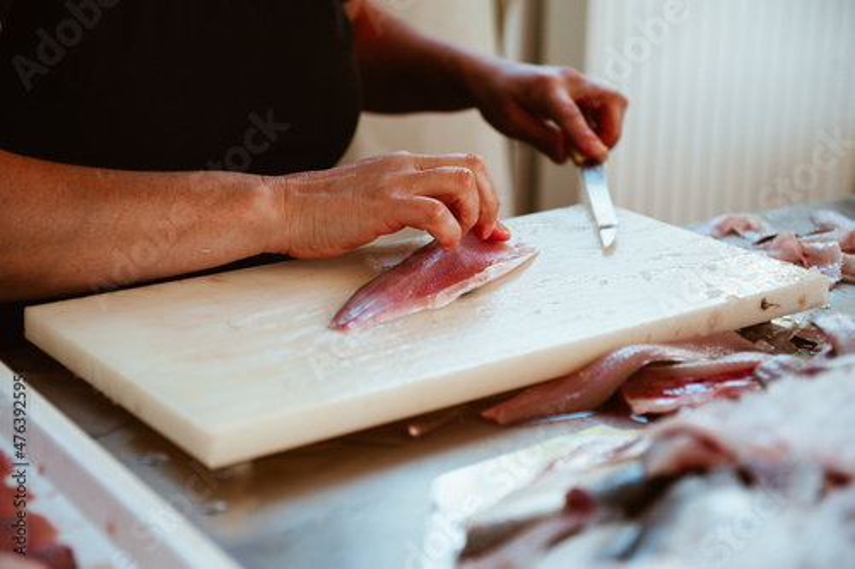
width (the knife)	1.9 cm.
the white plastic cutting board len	54.6 cm.
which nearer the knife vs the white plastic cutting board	The white plastic cutting board.
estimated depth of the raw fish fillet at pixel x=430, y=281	105.1 cm.
